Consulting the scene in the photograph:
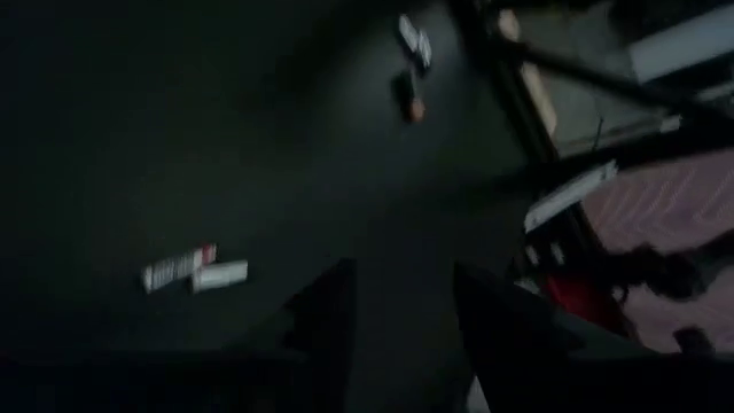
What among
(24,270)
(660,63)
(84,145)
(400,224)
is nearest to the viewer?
(24,270)

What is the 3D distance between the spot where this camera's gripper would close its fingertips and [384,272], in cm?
21.5

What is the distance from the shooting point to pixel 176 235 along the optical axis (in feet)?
0.690

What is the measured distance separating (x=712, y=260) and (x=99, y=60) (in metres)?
0.756

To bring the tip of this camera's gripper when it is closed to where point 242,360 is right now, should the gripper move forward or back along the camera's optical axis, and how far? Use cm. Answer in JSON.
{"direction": "back", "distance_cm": 7.5}

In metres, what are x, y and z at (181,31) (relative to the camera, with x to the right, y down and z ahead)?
(-0.118, -0.112, 0.232)

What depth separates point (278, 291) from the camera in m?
0.249

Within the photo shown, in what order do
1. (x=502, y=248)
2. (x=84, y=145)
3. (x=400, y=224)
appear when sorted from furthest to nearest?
(x=502, y=248)
(x=400, y=224)
(x=84, y=145)

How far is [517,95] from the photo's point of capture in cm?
55.6

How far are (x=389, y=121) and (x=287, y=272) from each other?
7.13 inches

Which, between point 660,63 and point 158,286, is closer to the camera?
point 158,286

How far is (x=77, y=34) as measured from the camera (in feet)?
0.633

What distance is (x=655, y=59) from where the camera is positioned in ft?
11.852

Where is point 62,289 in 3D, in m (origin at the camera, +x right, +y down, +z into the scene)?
(-0.144, 0.038, 0.172)

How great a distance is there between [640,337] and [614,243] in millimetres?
468

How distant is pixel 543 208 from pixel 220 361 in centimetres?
57.3

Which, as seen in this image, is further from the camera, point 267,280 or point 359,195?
point 359,195

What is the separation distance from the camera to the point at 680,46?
3.489 metres

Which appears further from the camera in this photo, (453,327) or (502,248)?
(502,248)

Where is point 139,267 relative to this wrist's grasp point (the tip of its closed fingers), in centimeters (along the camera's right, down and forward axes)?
(-13.2, 1.2, 8.6)

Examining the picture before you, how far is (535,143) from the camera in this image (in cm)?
58.7

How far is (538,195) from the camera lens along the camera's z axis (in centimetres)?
58.3

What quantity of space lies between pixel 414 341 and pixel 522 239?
0.265 metres

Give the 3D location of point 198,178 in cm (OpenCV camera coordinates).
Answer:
(-10.4, -1.9, 22.5)

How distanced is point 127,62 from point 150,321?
144mm

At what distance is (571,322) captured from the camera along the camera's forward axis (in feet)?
0.218

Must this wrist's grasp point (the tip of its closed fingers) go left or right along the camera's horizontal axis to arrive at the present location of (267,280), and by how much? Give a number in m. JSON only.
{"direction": "left", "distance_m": 0.077}
